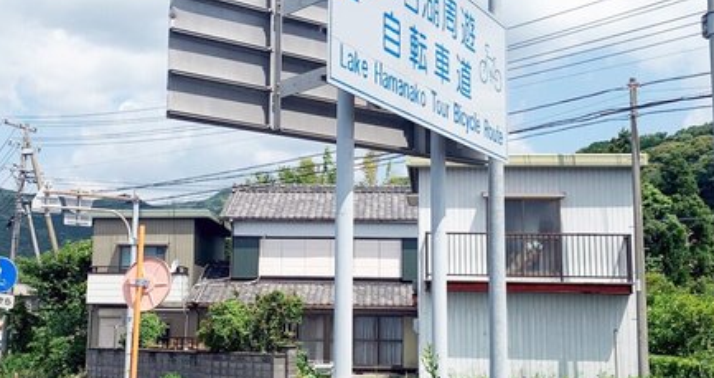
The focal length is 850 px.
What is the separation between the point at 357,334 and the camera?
29.8 metres

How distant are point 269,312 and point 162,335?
7.35 m

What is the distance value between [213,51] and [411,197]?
21109 mm

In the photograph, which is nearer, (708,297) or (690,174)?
(708,297)

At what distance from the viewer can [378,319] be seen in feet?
98.0

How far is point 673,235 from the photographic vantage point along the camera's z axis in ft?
145

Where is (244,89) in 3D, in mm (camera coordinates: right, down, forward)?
(-694, -610, 5220)

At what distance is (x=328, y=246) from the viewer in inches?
1299

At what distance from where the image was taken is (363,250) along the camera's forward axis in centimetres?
3281

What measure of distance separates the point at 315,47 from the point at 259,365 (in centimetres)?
2056

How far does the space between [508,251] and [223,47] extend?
17.5 metres

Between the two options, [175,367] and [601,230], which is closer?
[601,230]

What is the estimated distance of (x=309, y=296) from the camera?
31316mm

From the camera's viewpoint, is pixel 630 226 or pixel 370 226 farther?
pixel 370 226

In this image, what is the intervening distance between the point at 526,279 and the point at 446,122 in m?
16.3

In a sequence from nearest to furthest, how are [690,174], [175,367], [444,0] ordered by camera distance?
1. [444,0]
2. [175,367]
3. [690,174]

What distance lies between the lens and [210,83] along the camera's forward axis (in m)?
5.04

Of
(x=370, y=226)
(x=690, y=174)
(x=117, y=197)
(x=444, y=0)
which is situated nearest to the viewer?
(x=444, y=0)

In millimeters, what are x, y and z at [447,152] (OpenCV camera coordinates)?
(700, -281, 6590)

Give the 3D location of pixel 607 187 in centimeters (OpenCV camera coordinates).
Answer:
(651, -4, 2220)

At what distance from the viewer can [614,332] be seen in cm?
2121

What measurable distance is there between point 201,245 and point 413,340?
466 inches

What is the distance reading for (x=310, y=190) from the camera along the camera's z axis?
35.2 m
